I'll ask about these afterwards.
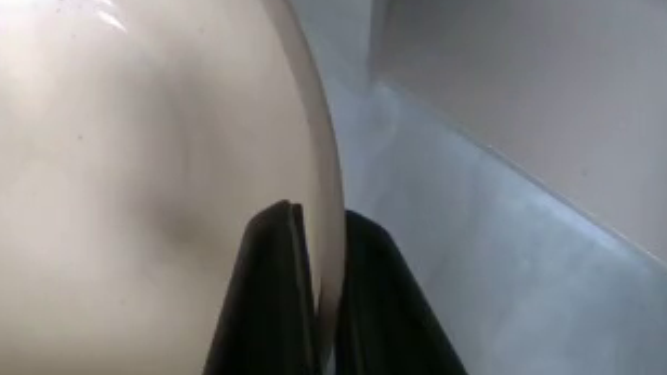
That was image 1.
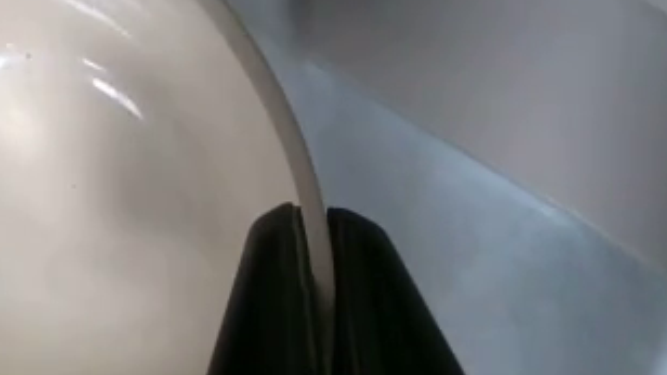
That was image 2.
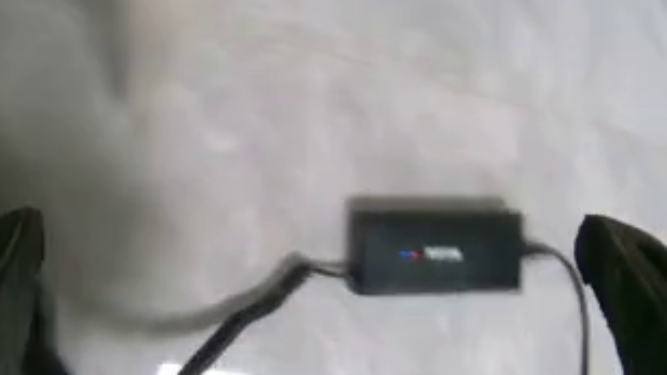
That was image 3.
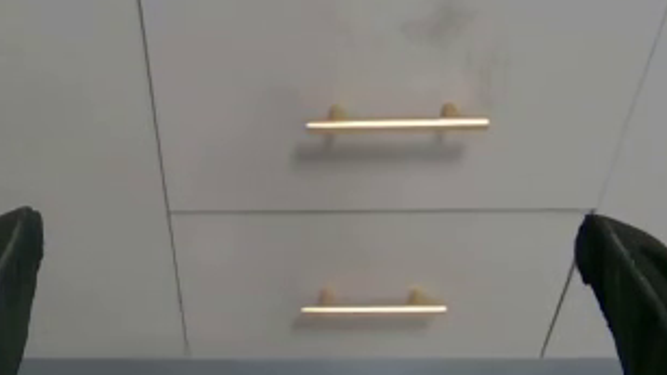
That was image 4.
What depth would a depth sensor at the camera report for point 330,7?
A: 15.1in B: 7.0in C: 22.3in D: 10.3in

C

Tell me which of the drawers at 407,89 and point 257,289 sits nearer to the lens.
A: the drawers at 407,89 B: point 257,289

A

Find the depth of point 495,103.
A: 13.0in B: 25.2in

B

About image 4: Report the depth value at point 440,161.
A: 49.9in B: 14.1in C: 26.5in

C

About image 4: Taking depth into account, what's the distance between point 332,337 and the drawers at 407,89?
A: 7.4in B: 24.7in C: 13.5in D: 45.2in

C

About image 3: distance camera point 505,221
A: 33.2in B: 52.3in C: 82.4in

A

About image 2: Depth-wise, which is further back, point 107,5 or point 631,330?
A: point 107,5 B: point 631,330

B

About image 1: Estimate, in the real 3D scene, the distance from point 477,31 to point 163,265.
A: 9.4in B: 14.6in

B

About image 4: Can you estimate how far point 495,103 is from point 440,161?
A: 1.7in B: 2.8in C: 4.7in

B

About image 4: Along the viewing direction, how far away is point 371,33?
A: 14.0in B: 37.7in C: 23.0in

C

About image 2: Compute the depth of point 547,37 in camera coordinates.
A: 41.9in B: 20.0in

B

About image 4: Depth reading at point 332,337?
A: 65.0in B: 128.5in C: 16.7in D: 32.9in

D

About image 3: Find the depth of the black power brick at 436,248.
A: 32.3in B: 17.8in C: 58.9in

A

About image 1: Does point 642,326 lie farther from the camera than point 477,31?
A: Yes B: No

A

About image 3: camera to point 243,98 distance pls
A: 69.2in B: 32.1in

B

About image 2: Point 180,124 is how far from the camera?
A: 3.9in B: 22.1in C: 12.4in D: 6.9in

D

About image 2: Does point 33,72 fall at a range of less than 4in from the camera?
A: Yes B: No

B

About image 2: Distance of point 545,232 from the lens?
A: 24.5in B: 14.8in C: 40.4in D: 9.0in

A

